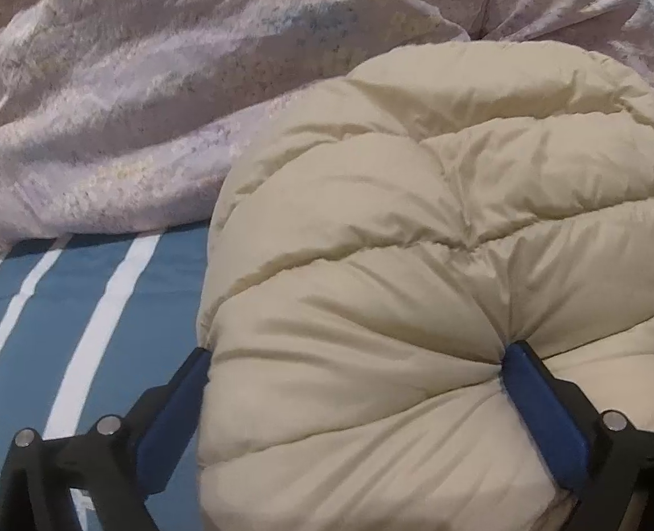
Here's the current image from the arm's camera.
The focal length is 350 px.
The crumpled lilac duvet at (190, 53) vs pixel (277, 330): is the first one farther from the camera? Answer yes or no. yes
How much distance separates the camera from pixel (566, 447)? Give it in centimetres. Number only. 6.2
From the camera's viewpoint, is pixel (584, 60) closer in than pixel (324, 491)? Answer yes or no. no
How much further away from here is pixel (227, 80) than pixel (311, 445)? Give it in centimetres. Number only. 14.8
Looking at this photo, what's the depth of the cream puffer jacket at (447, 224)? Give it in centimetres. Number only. 9.4
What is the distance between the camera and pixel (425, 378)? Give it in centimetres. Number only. 8.5
